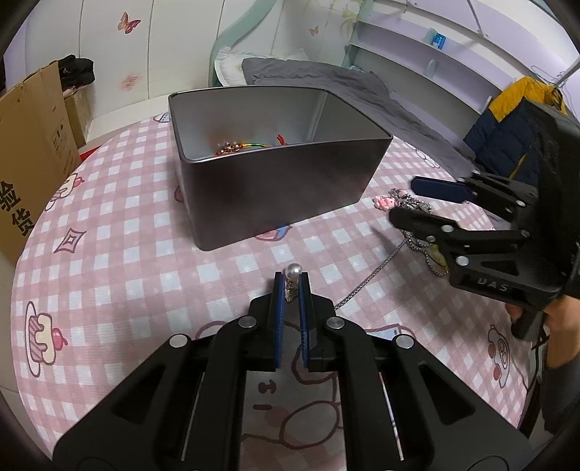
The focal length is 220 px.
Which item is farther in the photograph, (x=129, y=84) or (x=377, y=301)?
(x=129, y=84)

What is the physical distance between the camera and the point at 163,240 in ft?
0.42

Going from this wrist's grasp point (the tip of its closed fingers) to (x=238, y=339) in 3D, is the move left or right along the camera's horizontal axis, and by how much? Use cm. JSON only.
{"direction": "left", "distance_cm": 1.8}

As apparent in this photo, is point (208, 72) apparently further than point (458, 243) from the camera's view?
Yes

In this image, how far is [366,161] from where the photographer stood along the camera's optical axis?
14.6 centimetres

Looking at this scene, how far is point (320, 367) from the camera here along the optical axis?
0.07m

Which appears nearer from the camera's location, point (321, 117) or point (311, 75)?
point (321, 117)

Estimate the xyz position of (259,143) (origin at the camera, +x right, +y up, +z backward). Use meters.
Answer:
(-0.030, 0.076, -0.203)

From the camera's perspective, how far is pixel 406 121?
1004 millimetres

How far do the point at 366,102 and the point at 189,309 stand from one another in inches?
49.40

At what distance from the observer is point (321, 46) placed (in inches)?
50.70

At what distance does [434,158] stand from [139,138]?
100.4 centimetres

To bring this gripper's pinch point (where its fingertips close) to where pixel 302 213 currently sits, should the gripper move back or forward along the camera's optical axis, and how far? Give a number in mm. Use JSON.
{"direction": "forward", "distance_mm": 26}

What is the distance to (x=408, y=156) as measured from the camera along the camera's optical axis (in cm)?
28.8

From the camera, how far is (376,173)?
22.9 centimetres

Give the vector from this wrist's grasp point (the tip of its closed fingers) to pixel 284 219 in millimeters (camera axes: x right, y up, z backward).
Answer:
(-5, 38, -19)

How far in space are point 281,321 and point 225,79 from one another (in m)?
1.25

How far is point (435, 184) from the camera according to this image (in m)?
0.16

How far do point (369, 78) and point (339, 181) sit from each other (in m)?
1.61

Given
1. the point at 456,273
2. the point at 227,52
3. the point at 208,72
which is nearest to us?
the point at 456,273

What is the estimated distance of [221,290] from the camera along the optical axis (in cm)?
11.8

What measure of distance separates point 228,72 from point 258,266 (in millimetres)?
1232

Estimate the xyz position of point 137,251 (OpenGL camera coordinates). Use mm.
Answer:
(-98, -18, -118)

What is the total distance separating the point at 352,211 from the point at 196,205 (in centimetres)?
12.6

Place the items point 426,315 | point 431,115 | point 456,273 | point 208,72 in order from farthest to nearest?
1. point 431,115
2. point 208,72
3. point 426,315
4. point 456,273

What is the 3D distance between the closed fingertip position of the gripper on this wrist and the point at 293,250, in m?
0.02

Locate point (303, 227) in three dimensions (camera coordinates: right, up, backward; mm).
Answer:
(9, -3, -160)
